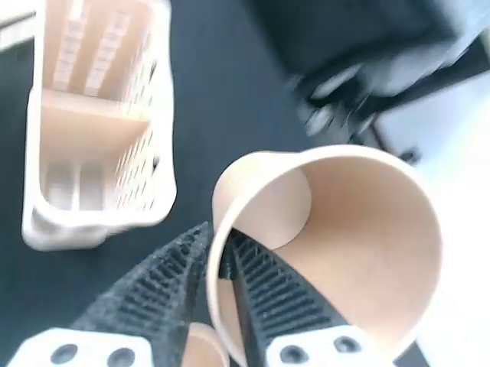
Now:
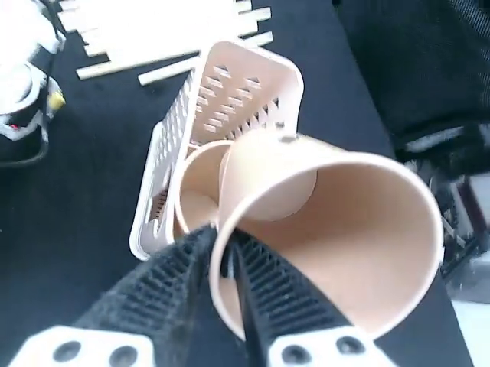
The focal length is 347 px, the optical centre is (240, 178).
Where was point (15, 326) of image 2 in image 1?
out of view
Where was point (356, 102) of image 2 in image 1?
[248, 57]
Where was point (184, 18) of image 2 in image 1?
out of view
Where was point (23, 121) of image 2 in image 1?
out of view
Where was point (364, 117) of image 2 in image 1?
[258, 70]
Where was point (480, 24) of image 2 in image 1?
out of view
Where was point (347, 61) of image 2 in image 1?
[232, 16]
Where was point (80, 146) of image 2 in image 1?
out of view
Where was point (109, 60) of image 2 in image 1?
out of view
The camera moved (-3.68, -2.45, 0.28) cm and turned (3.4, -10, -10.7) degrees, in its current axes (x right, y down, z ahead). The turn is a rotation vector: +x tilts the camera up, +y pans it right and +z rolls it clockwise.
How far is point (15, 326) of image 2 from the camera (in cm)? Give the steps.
Match in image 1: out of view, so can't triangulate
Depth by eye ≈ 27.7 cm
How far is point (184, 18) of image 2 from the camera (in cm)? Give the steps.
Match in image 1: out of view, so can't triangulate
Depth by eye ≈ 39.7 cm
